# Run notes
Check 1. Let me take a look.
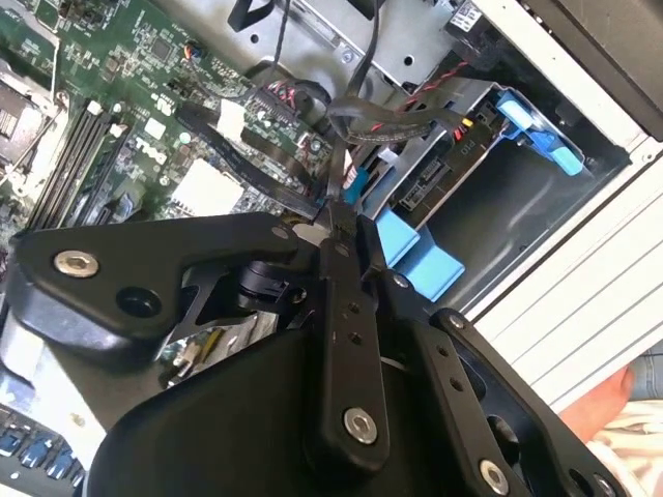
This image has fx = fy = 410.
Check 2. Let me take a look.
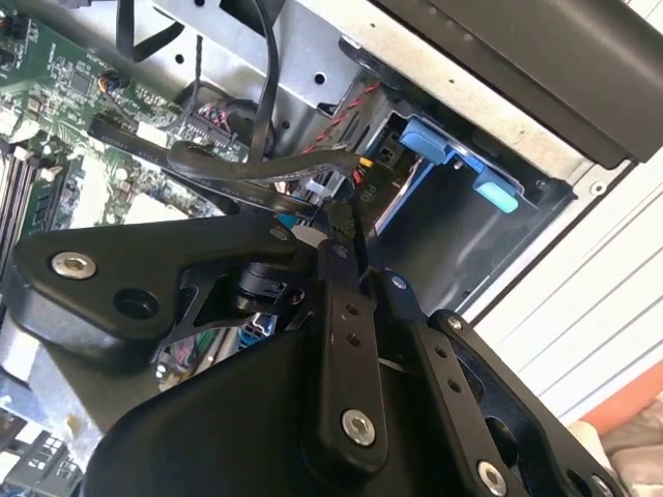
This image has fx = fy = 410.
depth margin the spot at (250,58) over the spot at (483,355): 7.7 cm
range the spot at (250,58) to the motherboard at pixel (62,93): 17.1 cm
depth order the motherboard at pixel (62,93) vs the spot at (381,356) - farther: the motherboard at pixel (62,93)
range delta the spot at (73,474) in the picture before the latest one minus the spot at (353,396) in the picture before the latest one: 24.3 cm
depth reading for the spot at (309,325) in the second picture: 9.4 cm
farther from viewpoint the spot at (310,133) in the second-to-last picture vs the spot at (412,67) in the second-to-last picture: the spot at (310,133) in the second-to-last picture
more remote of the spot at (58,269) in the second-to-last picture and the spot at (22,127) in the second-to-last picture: the spot at (22,127) in the second-to-last picture
